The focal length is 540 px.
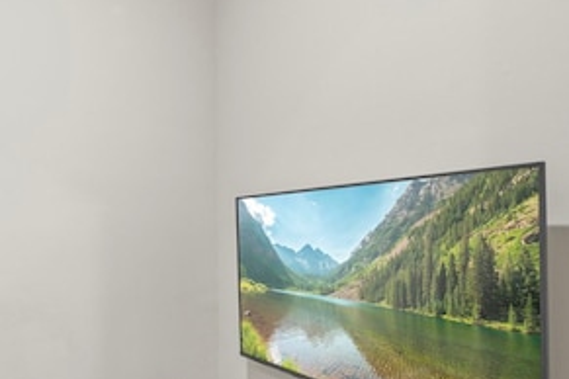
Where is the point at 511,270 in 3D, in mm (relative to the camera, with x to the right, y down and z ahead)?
(526, 207, 1464)

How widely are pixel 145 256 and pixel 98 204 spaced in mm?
340

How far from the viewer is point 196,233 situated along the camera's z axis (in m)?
2.67

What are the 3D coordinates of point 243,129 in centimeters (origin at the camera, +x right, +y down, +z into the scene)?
(-21, -27, 260)

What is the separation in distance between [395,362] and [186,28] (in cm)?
186

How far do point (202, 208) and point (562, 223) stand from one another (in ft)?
5.21

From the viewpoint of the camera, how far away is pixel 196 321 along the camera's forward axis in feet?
8.60

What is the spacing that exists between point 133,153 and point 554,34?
1637 mm

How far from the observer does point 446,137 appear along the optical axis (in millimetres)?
1789

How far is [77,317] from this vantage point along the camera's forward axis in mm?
2241

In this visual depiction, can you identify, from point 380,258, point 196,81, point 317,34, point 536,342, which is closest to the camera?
point 536,342

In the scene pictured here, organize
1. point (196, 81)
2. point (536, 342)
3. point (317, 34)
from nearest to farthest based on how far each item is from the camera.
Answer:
1. point (536, 342)
2. point (317, 34)
3. point (196, 81)

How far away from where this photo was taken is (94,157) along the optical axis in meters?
2.36

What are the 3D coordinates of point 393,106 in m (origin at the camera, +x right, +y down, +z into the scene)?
(0.33, -0.26, 1.94)

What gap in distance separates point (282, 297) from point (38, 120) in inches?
50.6

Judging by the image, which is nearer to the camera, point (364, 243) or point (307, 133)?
point (364, 243)

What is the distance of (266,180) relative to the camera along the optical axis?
2.44 metres

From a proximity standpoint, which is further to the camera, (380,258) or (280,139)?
(280,139)

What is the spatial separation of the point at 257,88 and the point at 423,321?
1.31 m

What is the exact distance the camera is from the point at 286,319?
2161 mm

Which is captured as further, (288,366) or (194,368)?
(194,368)

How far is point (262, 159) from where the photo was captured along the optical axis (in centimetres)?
248

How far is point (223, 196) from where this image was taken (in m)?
2.70
